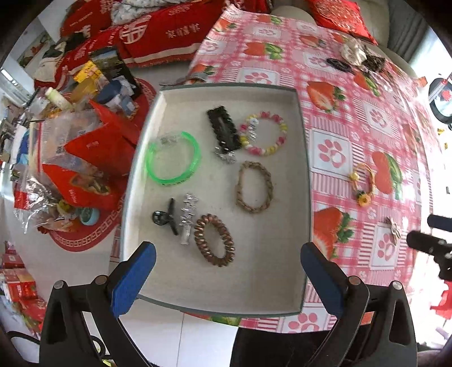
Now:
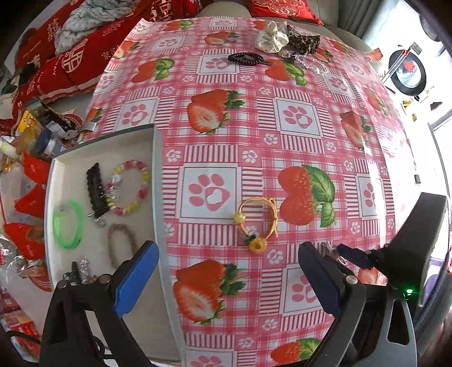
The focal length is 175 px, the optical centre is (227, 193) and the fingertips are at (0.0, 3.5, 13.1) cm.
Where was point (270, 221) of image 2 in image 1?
[369, 185]
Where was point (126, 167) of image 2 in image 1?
[261, 116]
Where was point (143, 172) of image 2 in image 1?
[280, 123]
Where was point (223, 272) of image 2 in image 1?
[340, 219]
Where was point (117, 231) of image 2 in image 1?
[249, 169]
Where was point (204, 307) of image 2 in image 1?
[323, 252]
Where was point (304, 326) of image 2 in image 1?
[380, 283]
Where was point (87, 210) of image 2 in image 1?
[207, 146]
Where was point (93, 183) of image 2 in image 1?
[220, 122]
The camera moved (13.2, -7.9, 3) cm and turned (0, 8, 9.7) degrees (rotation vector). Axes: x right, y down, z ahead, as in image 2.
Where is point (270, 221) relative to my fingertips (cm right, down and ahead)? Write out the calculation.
In image 1: (369, 185)
Lens distortion: too large to triangulate
Estimated depth ≈ 20.0 cm
Right of the camera ≈ 5.0 cm
Down from the camera ≈ 3.4 cm
From the fingertips = (right, down, depth) - fingertips = (5.0, 3.4, 20.0) - (0.0, 3.5, 13.1) = (5.0, -0.1, 6.9) cm
Would closing now pinch that exact spot? no
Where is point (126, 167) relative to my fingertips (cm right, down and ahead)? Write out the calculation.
In image 1: (261, 116)
Lens distortion: too large to triangulate
Estimated depth ≈ 20.2 cm
Right of the camera ≈ -13.5 cm
Down from the camera ≈ -3.4 cm
From the fingertips = (right, down, depth) - fingertips = (-13.5, -3.4, 20.2) - (0.0, 3.5, 13.1) = (-13.5, -6.9, 7.1) cm
Would closing now pinch that exact spot? no
